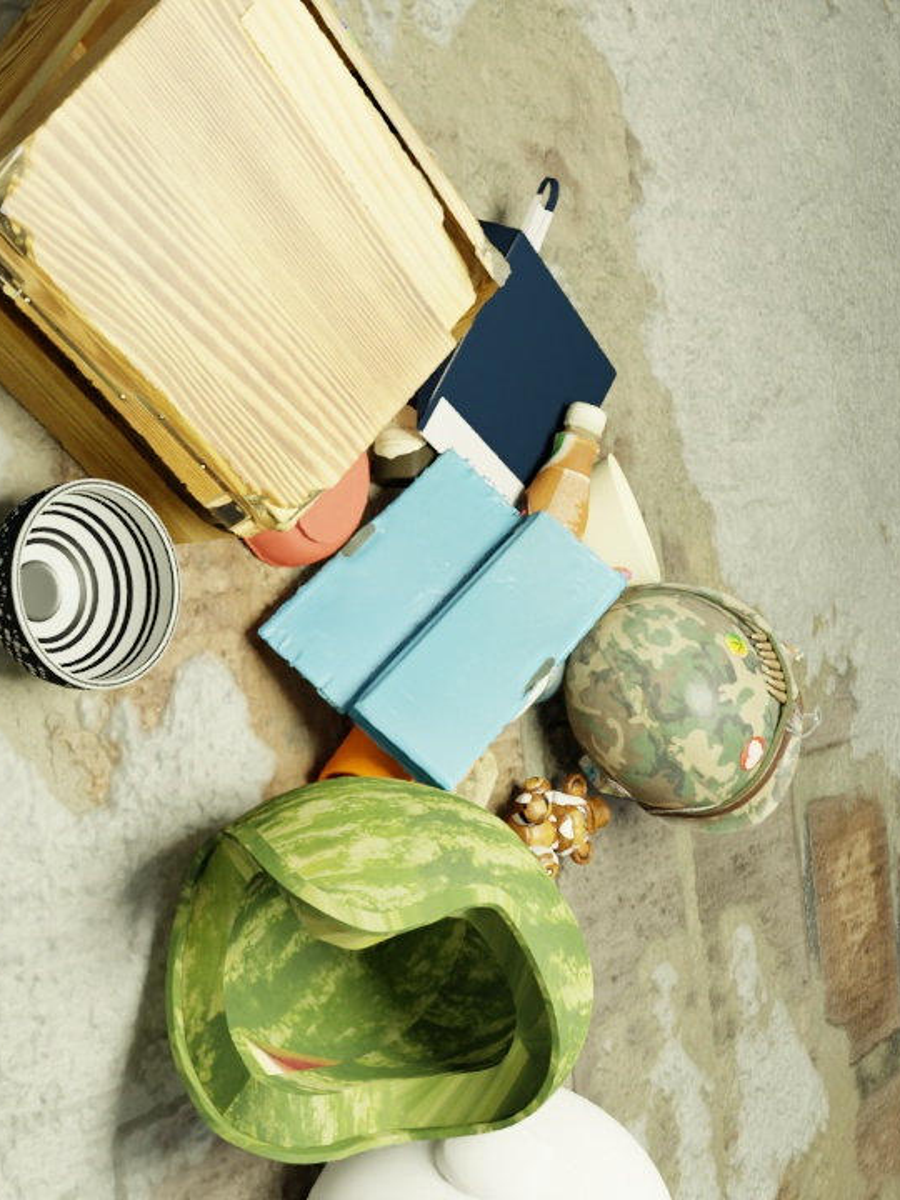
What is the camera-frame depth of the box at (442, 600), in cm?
108.2
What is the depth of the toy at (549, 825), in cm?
127.3
